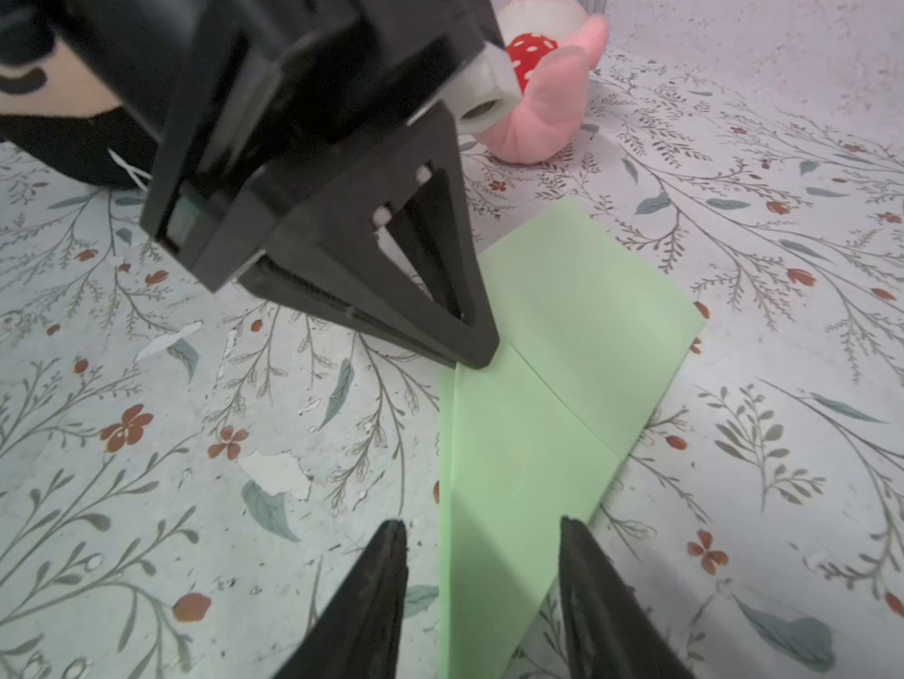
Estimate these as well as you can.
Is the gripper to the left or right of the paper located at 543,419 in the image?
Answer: left
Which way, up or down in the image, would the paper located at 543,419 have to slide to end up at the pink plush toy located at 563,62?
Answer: up
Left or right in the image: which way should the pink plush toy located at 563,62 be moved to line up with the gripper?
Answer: left
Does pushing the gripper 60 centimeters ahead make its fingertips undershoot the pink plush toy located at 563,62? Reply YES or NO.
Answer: NO
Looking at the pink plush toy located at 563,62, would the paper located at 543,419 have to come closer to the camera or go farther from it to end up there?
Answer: farther
